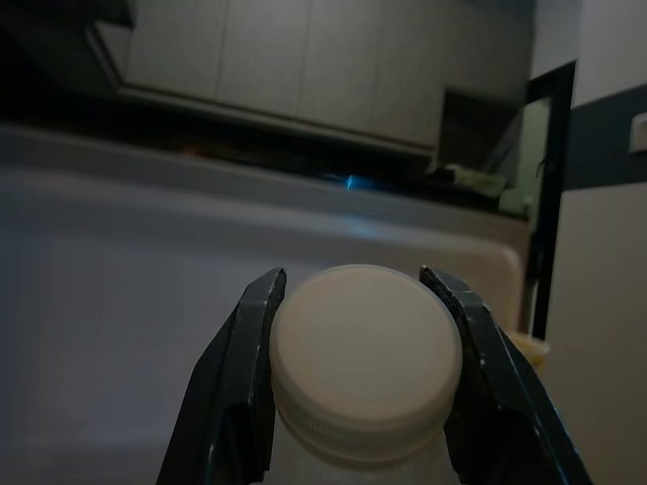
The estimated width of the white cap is 3.4 cm.
